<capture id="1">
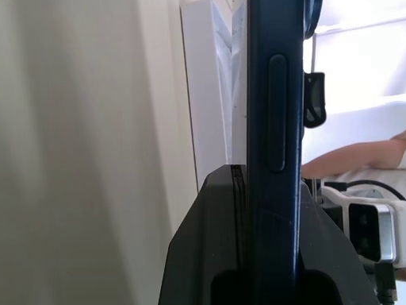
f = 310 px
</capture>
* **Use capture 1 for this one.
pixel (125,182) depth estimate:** 133 mm.
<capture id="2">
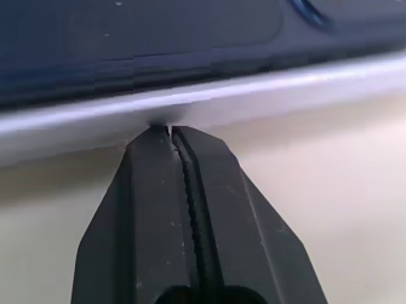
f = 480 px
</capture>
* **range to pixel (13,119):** 77 mm.
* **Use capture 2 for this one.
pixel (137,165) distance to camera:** 75 mm.
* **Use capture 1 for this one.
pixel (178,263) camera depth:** 64 mm.
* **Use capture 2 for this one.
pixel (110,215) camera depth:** 69 mm.
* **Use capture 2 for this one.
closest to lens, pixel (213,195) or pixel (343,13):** Pixel (213,195).
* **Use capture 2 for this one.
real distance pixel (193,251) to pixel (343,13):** 75 mm.
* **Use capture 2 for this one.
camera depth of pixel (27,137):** 80 mm.
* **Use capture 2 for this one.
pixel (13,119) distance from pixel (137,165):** 23 mm.
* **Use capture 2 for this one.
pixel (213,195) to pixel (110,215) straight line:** 15 mm.
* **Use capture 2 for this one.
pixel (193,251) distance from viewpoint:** 65 mm.
